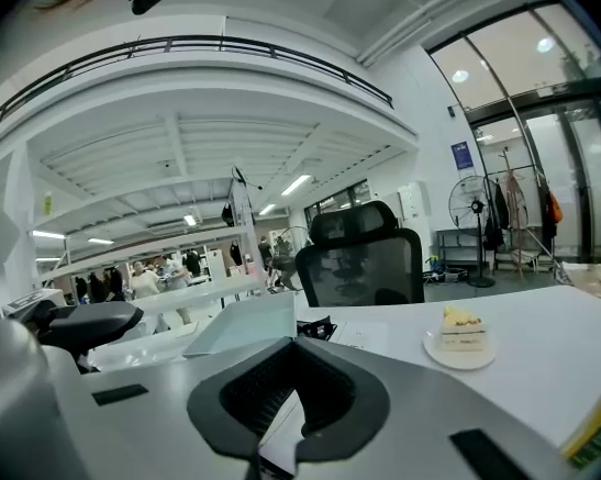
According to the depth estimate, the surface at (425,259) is 2.56 meters from the camera.
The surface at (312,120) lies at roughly 1.80 meters from the camera.
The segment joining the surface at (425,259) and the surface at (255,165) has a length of 3.61 meters.
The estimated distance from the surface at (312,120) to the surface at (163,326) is 3.57 meters.
